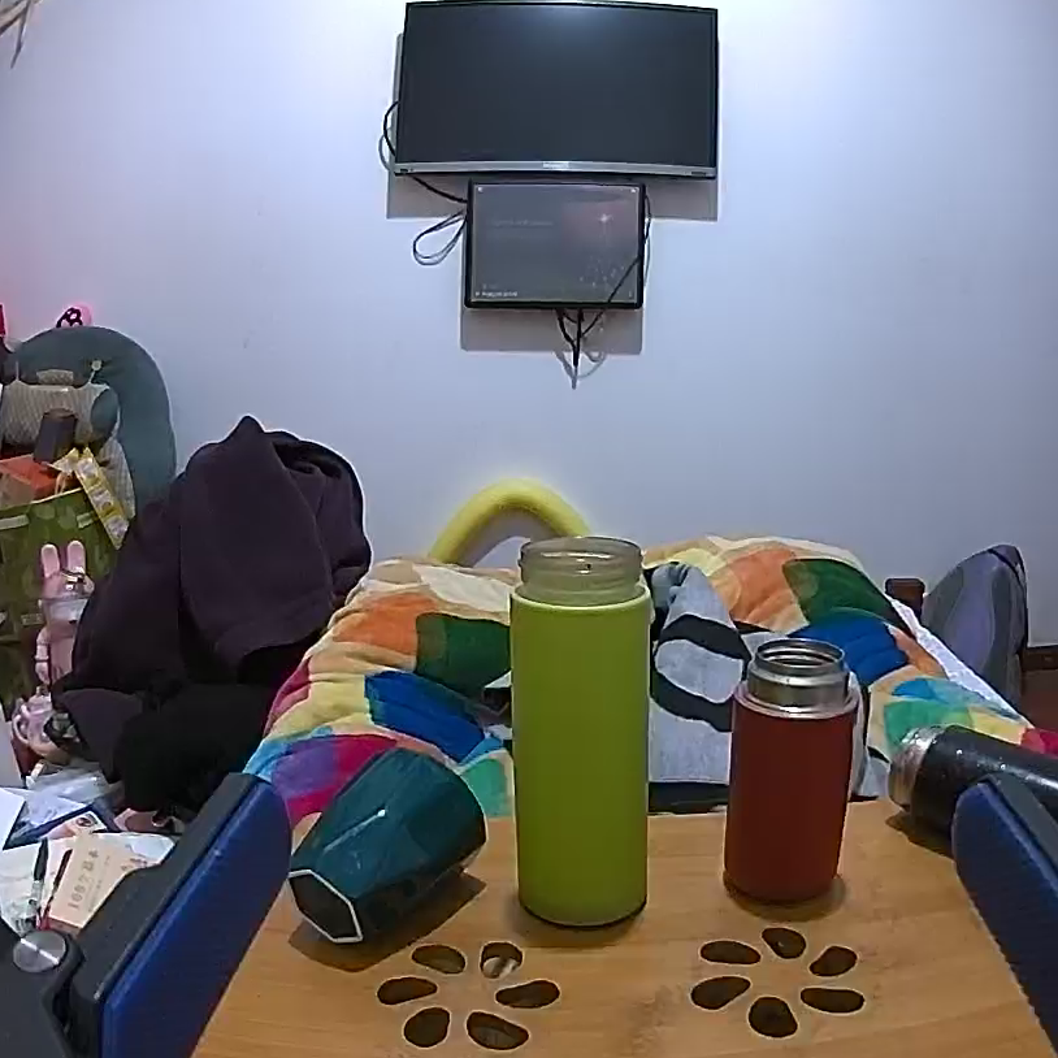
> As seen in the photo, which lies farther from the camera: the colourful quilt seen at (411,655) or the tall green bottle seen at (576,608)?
The colourful quilt is the more distant one.
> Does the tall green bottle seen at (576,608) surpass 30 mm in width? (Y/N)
Y.
